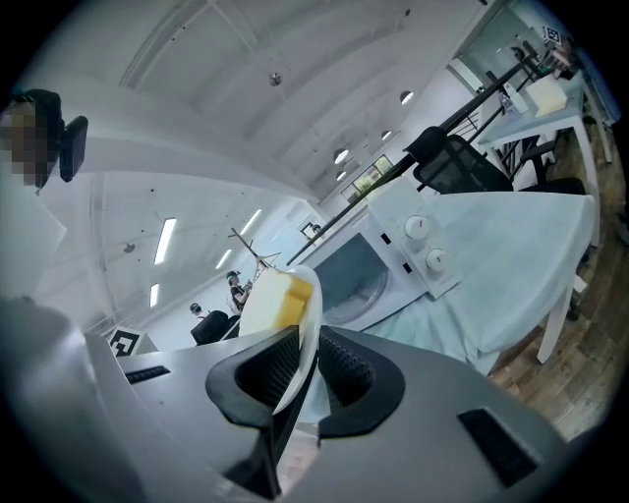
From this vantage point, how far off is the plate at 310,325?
approx. 10.6 centimetres
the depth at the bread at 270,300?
approx. 12.6 centimetres
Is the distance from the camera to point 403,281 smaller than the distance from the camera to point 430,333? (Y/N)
N
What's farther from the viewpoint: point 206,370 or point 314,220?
point 314,220
